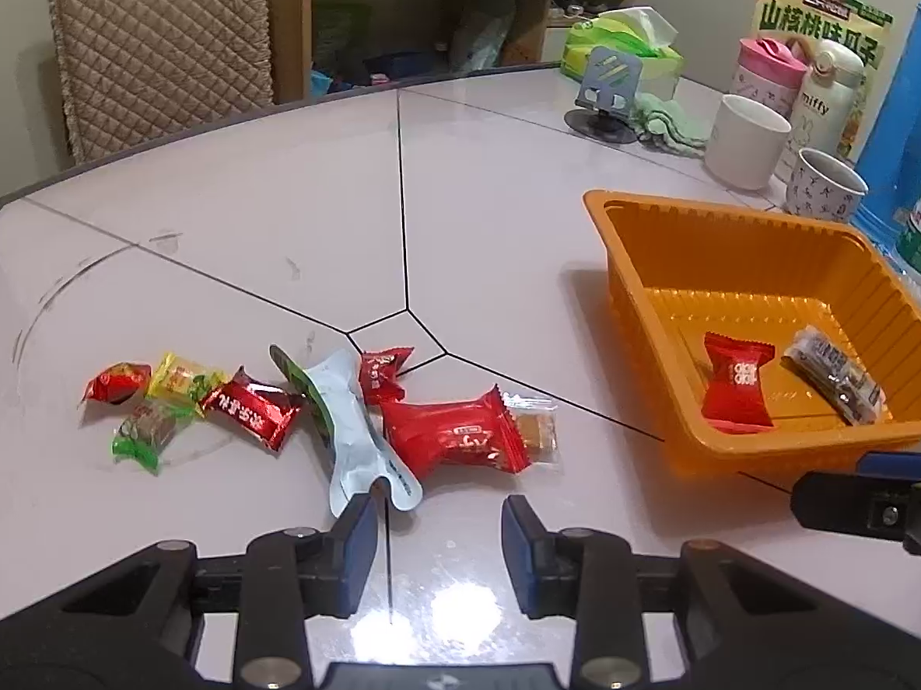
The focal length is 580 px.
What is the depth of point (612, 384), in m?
0.353
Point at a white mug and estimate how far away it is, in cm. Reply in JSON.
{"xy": [748, 138], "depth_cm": 51.1}
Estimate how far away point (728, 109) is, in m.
0.513
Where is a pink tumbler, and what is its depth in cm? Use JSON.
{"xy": [769, 72], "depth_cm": 54.1}
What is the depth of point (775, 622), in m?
0.063
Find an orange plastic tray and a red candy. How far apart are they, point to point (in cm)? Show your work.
Orange plastic tray: pixel (688, 268), depth ≈ 40.9 cm
Red candy: pixel (476, 433), depth ≈ 28.5 cm
Difference across the image ≈ 20.0 cm
Depth difference = 40.9 - 28.5 = 12.4 cm
Total distance = √(difference across the image² + depth difference²) = √(20.0² + 12.4²) = 23.5 cm
